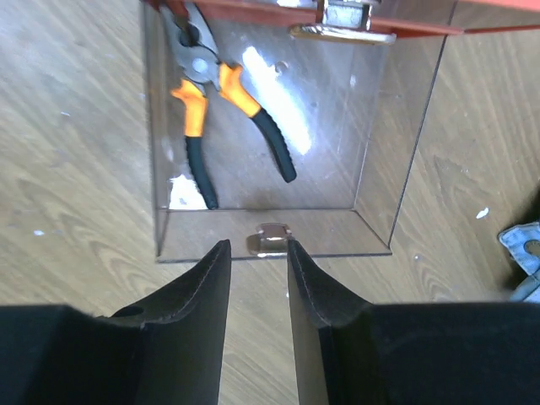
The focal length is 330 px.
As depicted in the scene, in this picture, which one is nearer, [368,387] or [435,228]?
[368,387]

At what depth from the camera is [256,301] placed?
1.031 ft

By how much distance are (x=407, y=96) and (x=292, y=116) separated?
0.093m

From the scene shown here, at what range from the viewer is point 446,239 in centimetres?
32.6

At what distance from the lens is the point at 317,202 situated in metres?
0.281

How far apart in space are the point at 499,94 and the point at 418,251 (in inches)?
6.06

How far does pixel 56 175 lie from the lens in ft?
0.767

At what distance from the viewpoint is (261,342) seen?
33.7 centimetres

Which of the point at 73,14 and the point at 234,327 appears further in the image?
the point at 234,327

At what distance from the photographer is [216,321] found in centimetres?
10.5

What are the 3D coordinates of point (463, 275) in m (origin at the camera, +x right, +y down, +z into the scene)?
(0.205, 0.076, 0.352)

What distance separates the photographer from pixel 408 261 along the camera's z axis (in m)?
0.329

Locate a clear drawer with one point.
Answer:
(333,143)

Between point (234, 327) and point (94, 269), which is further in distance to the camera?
point (234, 327)

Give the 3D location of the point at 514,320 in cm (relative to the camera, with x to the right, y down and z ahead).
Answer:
(2.4, 1.2, 3.3)

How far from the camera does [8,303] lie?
0.268 meters

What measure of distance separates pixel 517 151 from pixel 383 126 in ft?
0.457

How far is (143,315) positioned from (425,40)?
26.6 centimetres
